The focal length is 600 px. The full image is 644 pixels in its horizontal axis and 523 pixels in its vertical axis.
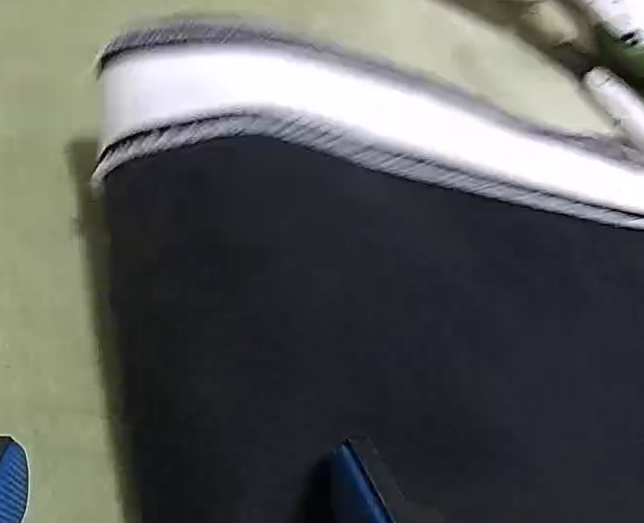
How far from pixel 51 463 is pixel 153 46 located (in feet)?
0.413

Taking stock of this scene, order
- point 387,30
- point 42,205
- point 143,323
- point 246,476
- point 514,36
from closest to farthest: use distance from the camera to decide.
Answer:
point 246,476 → point 143,323 → point 42,205 → point 387,30 → point 514,36

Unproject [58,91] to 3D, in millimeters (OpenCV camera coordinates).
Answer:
(-99, -68, 208)

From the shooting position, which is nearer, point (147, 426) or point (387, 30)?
point (147, 426)

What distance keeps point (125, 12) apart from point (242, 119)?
0.143 m

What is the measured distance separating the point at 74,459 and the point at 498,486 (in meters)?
0.118

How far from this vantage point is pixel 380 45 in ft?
1.301

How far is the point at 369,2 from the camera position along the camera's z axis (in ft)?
1.478

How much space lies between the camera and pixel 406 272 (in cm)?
17.9

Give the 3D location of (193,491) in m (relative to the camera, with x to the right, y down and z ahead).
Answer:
(-0.027, 0.051, 0.122)

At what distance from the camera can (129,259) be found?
154mm

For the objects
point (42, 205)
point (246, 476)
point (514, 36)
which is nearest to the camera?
point (246, 476)

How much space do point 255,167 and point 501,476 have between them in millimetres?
115

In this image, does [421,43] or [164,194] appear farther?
[421,43]

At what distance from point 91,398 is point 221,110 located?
0.090 metres

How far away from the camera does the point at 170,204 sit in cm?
15.5

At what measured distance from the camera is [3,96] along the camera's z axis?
0.625 feet

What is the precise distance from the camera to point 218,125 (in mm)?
168

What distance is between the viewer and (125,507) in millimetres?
128

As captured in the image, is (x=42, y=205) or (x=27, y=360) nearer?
(x=27, y=360)

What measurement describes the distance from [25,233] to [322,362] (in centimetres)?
9.5

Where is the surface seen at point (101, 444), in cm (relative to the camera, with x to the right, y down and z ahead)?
(-5.3, 4.6, 13.5)

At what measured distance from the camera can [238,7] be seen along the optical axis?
1.072 feet
